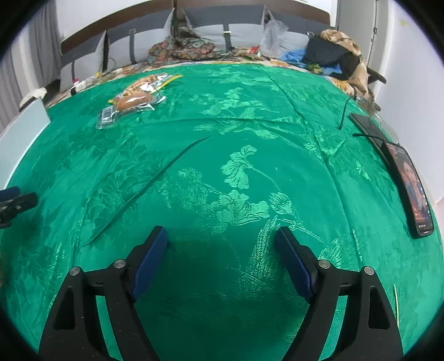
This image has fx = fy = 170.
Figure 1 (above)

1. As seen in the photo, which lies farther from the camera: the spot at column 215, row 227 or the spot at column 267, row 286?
Comparing the spot at column 267, row 286 and the spot at column 215, row 227, the more distant object is the spot at column 215, row 227.
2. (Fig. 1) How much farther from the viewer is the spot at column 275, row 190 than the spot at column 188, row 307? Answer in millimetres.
Seen from the camera, the spot at column 275, row 190 lies further off than the spot at column 188, row 307 by about 54 millimeters.
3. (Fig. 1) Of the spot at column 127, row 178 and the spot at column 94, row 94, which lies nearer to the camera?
For the spot at column 127, row 178 versus the spot at column 94, row 94, closer to the camera is the spot at column 127, row 178.
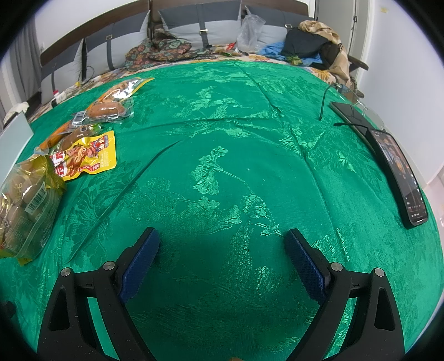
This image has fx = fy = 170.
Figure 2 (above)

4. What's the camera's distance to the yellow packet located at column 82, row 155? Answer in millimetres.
Along the camera's viewing axis, the yellow packet located at column 82, row 155 is 146 millimeters out.
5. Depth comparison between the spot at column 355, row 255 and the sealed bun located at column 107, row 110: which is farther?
Of the spot at column 355, row 255 and the sealed bun located at column 107, row 110, the one with the larger depth is the sealed bun located at column 107, row 110.
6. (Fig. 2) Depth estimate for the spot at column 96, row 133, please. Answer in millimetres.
The distance between the camera and the spot at column 96, row 133 comes out to 182 millimeters.
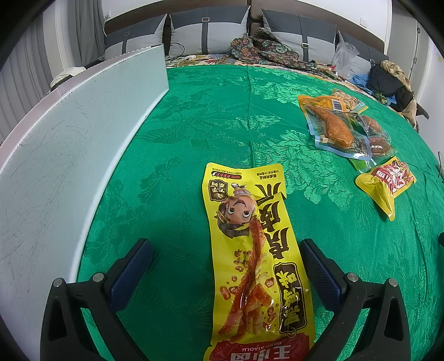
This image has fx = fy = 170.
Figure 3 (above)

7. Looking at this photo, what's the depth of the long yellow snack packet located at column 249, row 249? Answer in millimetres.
From where the picture was taken, the long yellow snack packet located at column 249, row 249 is about 105 millimeters away.
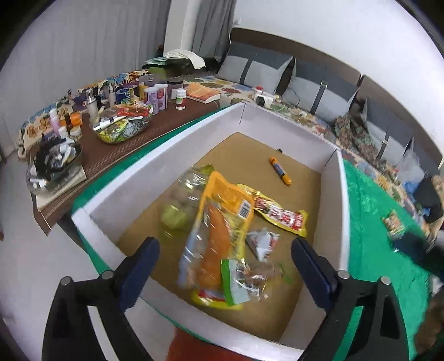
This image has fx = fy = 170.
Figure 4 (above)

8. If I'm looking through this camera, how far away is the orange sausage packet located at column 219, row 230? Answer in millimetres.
The orange sausage packet located at column 219, row 230 sits 216 millimeters from the camera.
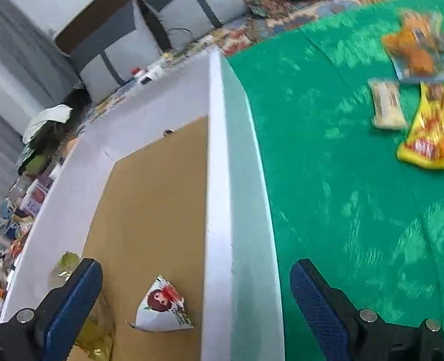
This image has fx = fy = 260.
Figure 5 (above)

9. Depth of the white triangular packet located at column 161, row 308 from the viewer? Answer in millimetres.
From the lens, the white triangular packet located at column 161, row 308 is about 193 millimeters away.
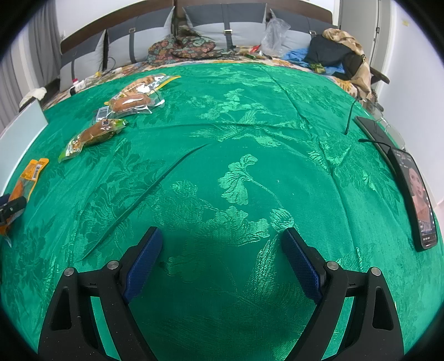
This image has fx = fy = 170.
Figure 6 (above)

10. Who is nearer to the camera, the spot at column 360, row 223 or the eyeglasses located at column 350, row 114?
The spot at column 360, row 223 and the eyeglasses located at column 350, row 114 differ in depth, and the closer of them is the spot at column 360, row 223.
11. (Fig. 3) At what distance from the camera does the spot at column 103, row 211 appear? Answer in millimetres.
In camera coordinates, the spot at column 103, row 211 has a depth of 126 millimeters.
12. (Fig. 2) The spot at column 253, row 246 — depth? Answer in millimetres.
The distance from the camera to the spot at column 253, row 246 is 109 millimeters.
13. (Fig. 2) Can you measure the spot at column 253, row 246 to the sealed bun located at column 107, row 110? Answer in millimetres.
Measured in 3D, the distance from the spot at column 253, row 246 to the sealed bun located at column 107, row 110 is 266 millimeters.
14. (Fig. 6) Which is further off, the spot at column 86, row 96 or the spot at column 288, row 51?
Of the pair the spot at column 86, row 96 and the spot at column 288, row 51, the one farther out is the spot at column 288, row 51.
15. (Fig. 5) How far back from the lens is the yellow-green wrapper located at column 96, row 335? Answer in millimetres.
Seen from the camera, the yellow-green wrapper located at column 96, row 335 lies at a depth of 211 millimeters.
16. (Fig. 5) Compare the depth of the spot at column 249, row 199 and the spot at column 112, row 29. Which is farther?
Depth comparison of the spot at column 249, row 199 and the spot at column 112, row 29: the farther is the spot at column 112, row 29.
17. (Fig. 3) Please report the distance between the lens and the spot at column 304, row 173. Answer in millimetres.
Seen from the camera, the spot at column 304, row 173 lies at a depth of 152 millimeters.
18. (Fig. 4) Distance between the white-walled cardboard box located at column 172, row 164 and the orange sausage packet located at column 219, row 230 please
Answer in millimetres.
The straight-line distance between the white-walled cardboard box located at column 172, row 164 and the orange sausage packet located at column 219, row 230 is 145 millimeters.
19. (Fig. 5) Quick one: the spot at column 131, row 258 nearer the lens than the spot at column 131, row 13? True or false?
True
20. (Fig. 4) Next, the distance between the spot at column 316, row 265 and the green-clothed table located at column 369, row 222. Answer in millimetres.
The distance from the spot at column 316, row 265 to the green-clothed table located at column 369, row 222 is 477 millimeters.
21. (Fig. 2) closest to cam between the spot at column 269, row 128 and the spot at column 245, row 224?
Looking at the spot at column 269, row 128 and the spot at column 245, row 224, the camera sits closer to the spot at column 245, row 224.
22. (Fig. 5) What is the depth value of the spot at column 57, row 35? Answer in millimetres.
From where the picture was taken, the spot at column 57, row 35 is about 1304 millimeters away.
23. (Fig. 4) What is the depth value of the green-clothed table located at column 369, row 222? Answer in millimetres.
The camera is separated from the green-clothed table located at column 369, row 222 by 361 millimeters.
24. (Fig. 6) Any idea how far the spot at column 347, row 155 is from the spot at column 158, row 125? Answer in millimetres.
Straight-line distance, the spot at column 347, row 155 to the spot at column 158, row 125: 243 millimeters.
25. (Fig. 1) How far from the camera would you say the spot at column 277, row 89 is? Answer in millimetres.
From the lens, the spot at column 277, row 89 is about 283 millimeters away.
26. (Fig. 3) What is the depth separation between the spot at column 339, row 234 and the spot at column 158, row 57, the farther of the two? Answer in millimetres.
Depth-wise, the spot at column 158, row 57 exceeds the spot at column 339, row 234 by 89 millimeters.
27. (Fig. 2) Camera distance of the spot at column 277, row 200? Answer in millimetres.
The distance between the camera and the spot at column 277, row 200 comes out to 130 millimeters.
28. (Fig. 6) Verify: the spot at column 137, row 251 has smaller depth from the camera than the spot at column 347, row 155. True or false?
True
